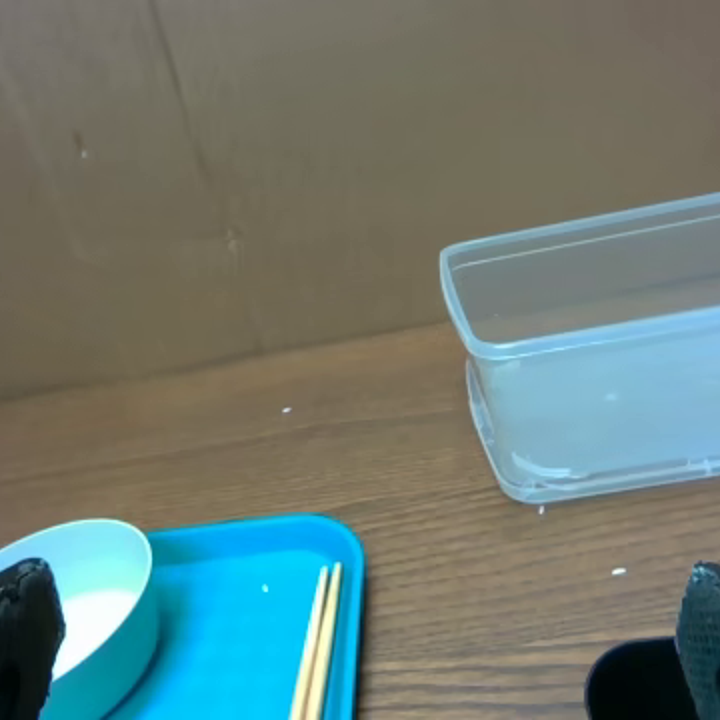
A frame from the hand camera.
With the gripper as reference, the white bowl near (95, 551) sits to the left.
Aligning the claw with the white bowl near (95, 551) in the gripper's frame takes 15.4 centimeters to the left and 17.9 centimeters down.
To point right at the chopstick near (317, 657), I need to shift 2.4 centimeters to the left and 18.1 centimeters down.
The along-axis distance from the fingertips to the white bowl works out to 21.2 centimeters.
